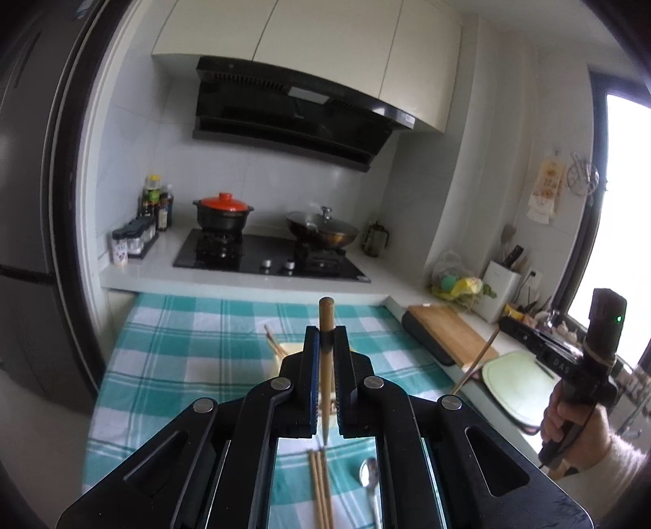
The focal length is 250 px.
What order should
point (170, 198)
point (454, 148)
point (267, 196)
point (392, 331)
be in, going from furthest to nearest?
point (267, 196), point (170, 198), point (454, 148), point (392, 331)

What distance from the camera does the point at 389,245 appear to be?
1.327 m

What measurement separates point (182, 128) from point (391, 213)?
1177 mm

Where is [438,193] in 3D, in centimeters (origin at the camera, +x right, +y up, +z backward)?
(51.8, 34.5, -101.8)

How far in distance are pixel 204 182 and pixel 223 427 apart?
48.75 inches

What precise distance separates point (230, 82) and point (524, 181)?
135.5cm

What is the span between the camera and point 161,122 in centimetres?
85.6

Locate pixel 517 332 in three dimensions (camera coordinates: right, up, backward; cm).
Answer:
(21.3, -6.9, -20.9)

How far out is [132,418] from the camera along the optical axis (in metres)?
0.294

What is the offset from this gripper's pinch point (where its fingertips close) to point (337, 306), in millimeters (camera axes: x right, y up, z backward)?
(50, -95, -749)

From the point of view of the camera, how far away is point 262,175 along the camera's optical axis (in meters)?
1.160

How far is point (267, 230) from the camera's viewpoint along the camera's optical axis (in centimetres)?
128.0

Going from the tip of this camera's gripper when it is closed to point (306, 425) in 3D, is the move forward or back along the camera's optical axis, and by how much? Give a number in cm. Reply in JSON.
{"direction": "back", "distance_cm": 6.5}

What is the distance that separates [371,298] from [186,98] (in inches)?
48.91

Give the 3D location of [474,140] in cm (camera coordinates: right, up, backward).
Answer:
(69.0, 58.6, -88.6)

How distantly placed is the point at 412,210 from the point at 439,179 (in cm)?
22.2

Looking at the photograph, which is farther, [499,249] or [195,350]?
[499,249]

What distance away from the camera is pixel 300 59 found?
653mm

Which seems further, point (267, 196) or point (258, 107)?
point (267, 196)

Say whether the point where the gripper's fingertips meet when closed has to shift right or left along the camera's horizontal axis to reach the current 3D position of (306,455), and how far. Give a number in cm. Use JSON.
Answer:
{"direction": "left", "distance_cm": 2.9}

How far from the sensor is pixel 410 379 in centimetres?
61.0

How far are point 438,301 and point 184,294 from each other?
97.2cm

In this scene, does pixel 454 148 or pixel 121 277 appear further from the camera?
pixel 454 148

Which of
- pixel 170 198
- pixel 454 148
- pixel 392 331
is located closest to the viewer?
pixel 392 331

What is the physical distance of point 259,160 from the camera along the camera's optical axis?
112.6 cm

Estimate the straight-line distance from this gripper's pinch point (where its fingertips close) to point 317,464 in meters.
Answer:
0.371

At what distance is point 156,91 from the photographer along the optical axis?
661mm
